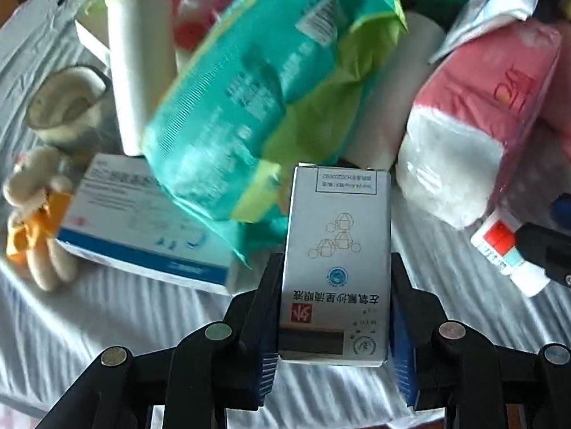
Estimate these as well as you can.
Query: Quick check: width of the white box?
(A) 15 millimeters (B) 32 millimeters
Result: B
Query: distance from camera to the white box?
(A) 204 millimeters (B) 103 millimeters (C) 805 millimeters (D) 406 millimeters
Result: B
